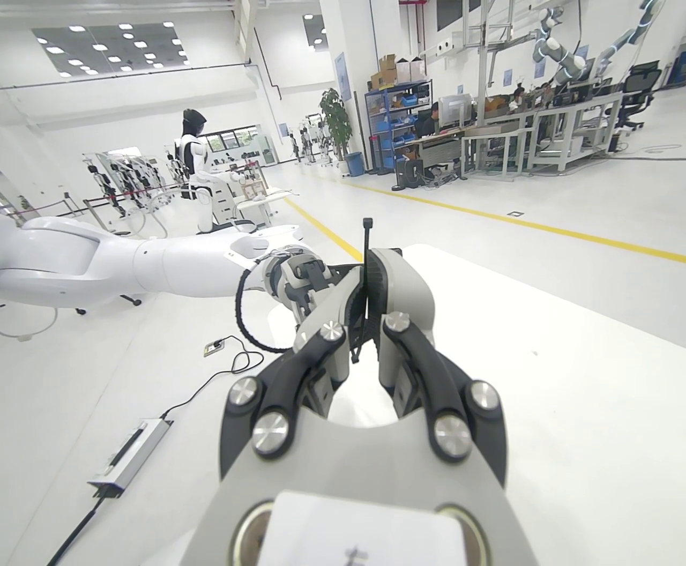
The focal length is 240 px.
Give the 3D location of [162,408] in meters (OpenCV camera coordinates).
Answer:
(-1.060, 0.757, 1.258)

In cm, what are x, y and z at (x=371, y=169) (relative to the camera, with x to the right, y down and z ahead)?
(18.3, -218.1, 543.9)

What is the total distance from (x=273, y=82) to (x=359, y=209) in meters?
5.219

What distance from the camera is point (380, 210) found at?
3.356m

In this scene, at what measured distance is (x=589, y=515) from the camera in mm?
261

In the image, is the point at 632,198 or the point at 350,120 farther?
the point at 350,120

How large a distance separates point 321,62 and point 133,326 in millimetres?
7297

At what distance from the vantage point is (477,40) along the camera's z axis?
3669 millimetres

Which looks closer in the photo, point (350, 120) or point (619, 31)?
point (619, 31)

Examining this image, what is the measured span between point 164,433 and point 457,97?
16.260 feet

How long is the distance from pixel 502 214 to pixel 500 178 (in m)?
1.364

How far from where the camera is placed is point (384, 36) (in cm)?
471.4

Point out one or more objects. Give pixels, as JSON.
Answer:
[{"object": "thin black zip tie", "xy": [366, 237]}]

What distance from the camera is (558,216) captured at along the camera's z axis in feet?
7.459

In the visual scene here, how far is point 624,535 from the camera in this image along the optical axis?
0.799ft

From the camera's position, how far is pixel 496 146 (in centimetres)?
396.9

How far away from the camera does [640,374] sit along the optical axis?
0.375 meters

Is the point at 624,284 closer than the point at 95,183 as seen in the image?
Yes
